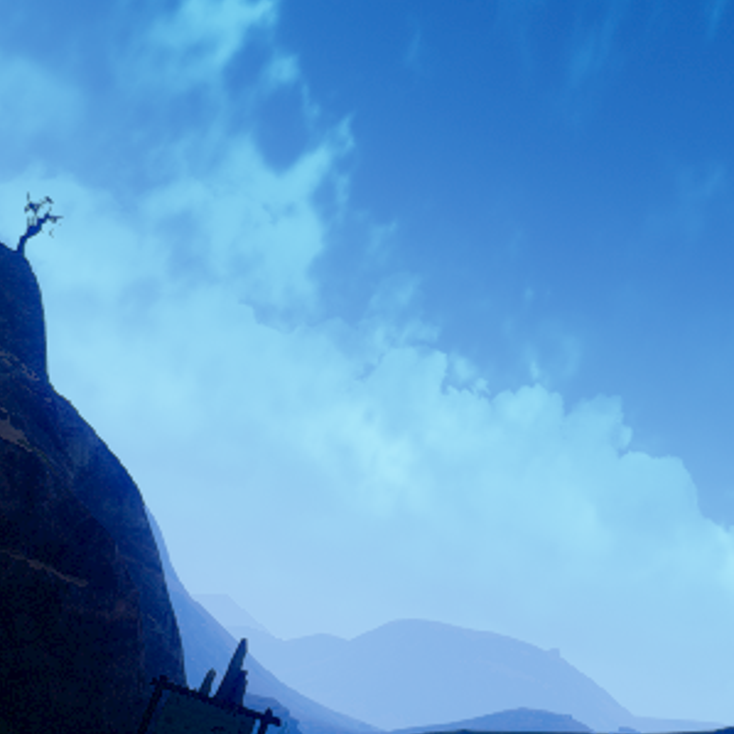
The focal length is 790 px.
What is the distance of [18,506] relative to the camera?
23.4 meters

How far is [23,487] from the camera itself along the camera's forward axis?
2401 cm

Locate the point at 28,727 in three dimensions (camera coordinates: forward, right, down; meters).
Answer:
(18.58, -7.38, 8.01)

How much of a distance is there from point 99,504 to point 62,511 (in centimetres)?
1787

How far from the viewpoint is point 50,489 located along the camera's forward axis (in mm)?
25091

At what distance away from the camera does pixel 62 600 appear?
70.2ft

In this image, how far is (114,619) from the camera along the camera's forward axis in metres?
23.4

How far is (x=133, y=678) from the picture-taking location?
2360cm

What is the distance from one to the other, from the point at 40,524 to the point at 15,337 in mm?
22817

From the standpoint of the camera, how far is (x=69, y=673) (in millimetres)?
21155

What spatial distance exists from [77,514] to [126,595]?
9.95 ft

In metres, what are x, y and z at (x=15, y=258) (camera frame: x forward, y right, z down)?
(47.54, -19.85, -6.29)

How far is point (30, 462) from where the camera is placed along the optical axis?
985 inches

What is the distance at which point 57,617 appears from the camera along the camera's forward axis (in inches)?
827

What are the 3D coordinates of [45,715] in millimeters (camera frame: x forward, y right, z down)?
(19658, -7425, 8204)

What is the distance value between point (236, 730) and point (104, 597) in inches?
323
